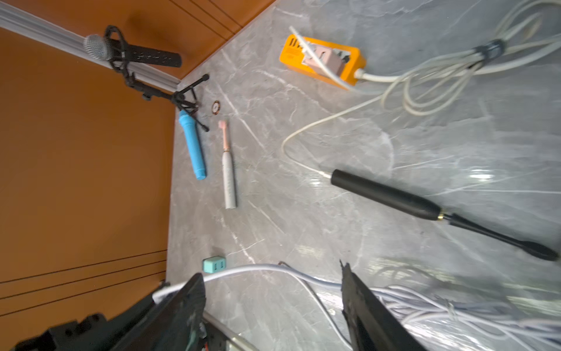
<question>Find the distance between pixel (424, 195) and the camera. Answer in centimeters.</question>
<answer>25 cm</answer>
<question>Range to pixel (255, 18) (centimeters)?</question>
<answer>50 cm</answer>
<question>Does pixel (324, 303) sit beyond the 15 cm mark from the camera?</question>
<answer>Yes</answer>
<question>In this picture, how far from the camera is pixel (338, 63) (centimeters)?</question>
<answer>28 cm</answer>
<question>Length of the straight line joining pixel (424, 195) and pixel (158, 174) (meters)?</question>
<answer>0.82 m</answer>
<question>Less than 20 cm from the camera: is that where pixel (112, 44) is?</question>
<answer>No</answer>
